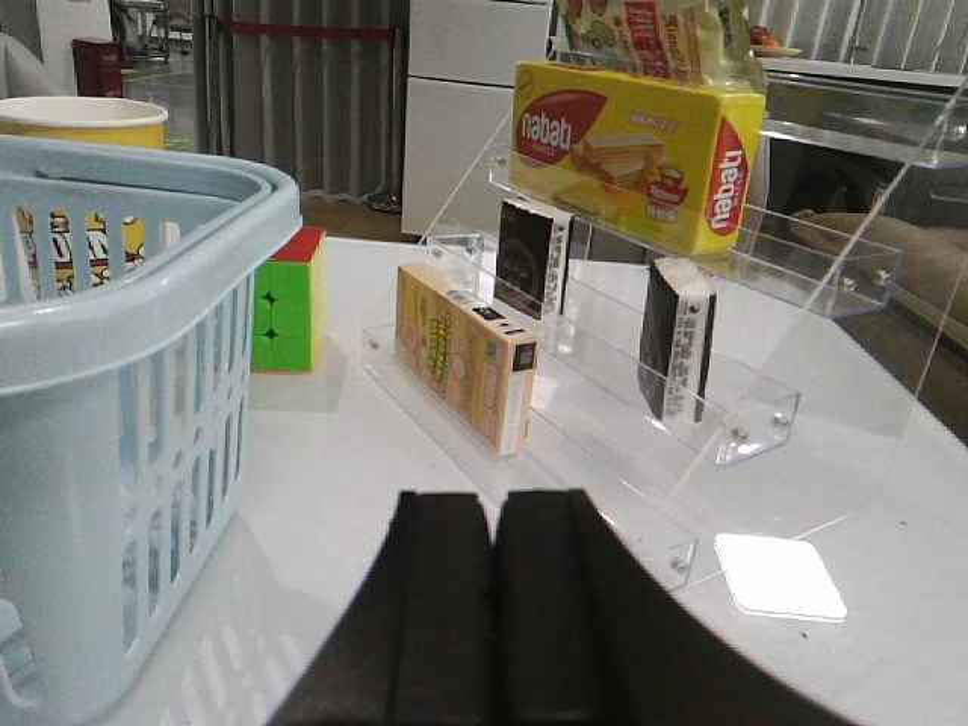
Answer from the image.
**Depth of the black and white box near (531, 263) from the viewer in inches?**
about 19.9 inches

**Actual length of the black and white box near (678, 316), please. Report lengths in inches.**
about 3.4 inches

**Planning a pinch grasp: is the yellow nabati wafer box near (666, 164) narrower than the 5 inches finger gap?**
yep

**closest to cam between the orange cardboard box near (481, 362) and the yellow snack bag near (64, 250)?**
the yellow snack bag

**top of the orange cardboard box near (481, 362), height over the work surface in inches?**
about 3.5 inches

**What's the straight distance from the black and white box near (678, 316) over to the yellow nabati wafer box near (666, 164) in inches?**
about 4.6 inches

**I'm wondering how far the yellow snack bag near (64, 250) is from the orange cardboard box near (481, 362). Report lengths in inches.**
about 9.5 inches

